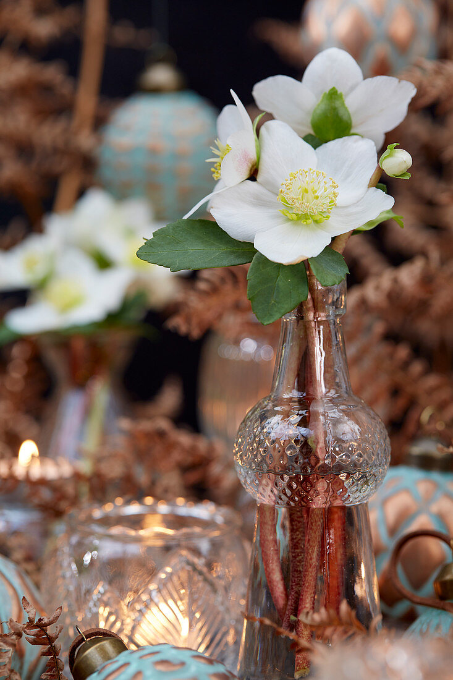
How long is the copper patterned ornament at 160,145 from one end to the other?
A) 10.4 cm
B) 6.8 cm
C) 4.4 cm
A
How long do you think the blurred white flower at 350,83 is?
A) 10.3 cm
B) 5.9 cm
B
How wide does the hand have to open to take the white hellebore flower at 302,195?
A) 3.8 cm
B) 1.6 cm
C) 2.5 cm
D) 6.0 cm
D
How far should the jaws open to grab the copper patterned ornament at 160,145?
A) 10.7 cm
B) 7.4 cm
B
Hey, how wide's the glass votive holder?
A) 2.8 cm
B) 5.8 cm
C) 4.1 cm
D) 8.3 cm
D
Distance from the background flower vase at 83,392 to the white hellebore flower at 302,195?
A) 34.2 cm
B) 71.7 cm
A
